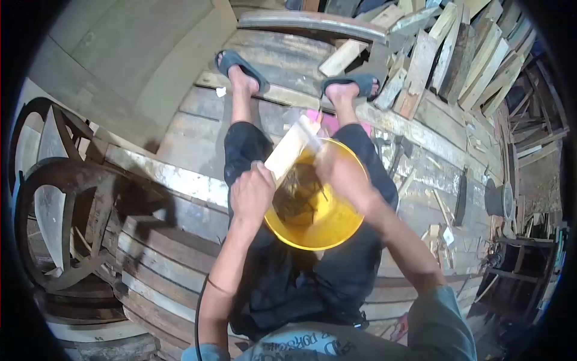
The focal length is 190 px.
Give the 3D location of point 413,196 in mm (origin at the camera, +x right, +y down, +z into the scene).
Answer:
(554, 82, 714)

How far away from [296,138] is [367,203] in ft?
0.629

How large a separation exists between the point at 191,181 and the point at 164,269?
0.340 meters

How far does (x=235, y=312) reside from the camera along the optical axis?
332 mm

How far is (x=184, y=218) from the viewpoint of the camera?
0.599 m

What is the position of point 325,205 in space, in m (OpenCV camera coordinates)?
(0.118, 0.095, 0.657)

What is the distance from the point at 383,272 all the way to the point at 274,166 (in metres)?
0.650

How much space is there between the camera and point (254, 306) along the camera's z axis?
13.17 inches

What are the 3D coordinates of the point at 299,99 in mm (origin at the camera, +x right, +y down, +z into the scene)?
(29, -323, 701)

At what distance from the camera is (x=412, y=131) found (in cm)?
75.3

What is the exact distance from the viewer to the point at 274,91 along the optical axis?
0.699 metres

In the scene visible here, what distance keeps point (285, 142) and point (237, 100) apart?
0.338 m

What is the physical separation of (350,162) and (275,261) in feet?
0.944

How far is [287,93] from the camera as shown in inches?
27.77

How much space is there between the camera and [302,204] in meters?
0.645

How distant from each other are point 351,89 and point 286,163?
1.503 ft

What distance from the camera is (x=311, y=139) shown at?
364mm

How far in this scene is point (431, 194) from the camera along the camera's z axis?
2.381ft
